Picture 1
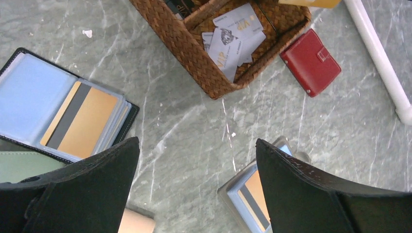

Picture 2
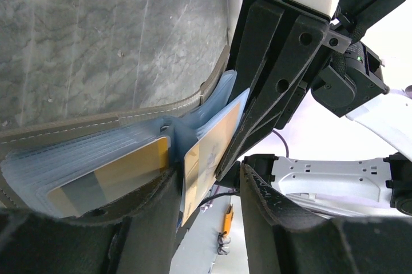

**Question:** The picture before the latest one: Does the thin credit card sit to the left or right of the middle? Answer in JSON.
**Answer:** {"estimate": "left"}

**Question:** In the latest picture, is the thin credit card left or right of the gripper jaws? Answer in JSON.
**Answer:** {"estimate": "left"}

